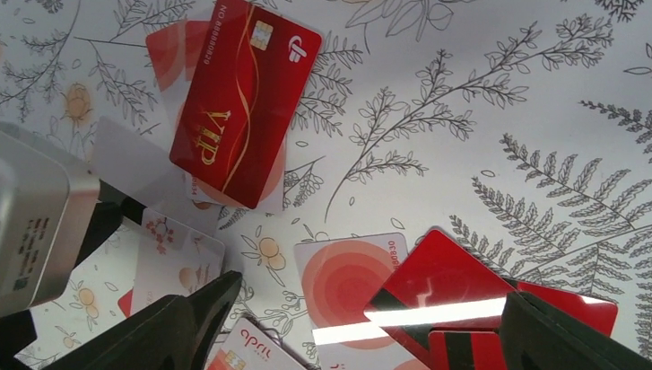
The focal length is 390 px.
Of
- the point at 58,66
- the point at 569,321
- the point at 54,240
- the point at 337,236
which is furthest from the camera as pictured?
the point at 58,66

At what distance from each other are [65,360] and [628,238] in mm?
168

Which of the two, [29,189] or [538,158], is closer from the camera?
[29,189]

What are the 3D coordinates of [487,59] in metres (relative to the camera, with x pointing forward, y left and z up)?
(0.139, -0.060, 0.047)

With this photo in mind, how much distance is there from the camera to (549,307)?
0.258 ft

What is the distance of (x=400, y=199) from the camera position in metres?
0.162

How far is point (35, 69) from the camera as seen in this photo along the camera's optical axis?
22.2cm

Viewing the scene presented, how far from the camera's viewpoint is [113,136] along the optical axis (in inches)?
8.31

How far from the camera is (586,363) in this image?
6.3cm

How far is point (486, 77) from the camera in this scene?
0.140 m

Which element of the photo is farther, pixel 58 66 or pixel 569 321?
pixel 58 66

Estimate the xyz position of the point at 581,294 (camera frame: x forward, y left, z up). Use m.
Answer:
(0.143, -0.099, -0.042)

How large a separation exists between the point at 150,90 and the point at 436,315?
0.573 feet

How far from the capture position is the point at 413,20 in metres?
0.146

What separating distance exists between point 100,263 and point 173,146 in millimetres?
96

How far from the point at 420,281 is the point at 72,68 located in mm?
212

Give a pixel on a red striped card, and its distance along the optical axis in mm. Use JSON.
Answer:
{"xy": [446, 282], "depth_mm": 161}

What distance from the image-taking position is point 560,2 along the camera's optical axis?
0.127 metres
